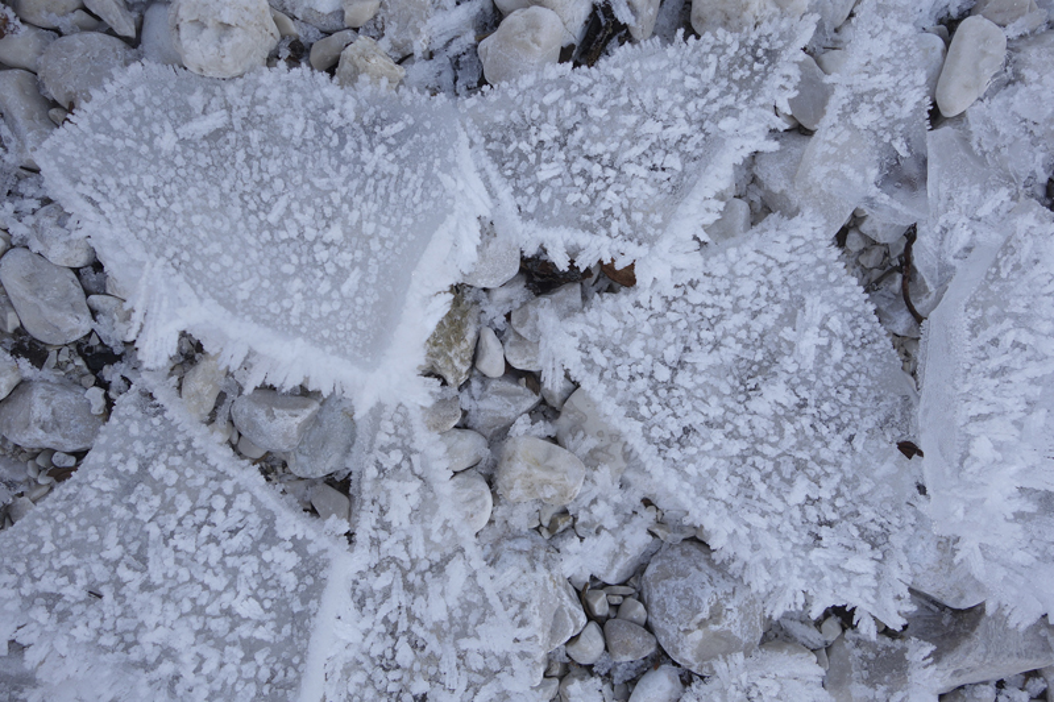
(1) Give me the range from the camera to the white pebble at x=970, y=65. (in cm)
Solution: 42.9
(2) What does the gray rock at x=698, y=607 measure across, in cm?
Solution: 7.9
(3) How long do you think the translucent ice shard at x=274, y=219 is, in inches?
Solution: 8.9
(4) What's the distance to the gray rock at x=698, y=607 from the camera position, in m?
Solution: 0.428
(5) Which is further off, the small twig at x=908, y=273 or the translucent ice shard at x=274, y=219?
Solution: small twig
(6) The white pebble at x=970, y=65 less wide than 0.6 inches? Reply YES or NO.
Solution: NO
